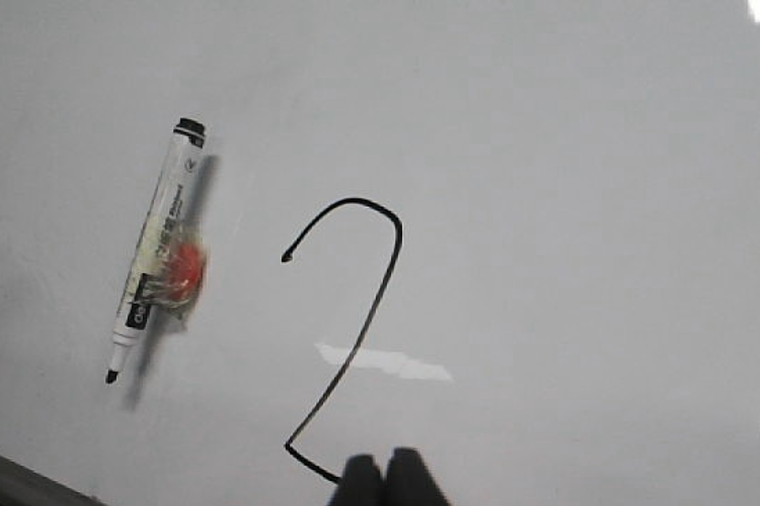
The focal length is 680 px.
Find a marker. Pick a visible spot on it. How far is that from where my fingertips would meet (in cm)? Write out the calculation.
Where the fingertips would meet: pixel (389, 502), depth ≈ 11.7 cm
Marker: pixel (172, 194), depth ≈ 34.1 cm
Ahead = object depth - fingertip depth = 34.1 - 11.7 = 22.4 cm
Right of the fingertips ≈ -10.7 cm
Down from the fingertips ≈ -9.4 cm
Total distance = sqrt(ahead^2 + right^2 + down^2) = sqrt(22.4^2 + (-10.7)^2 + (-9.4)^2) = 26.5 cm
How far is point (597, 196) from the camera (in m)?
0.247
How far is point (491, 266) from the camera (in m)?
0.264
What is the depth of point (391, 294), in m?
0.287
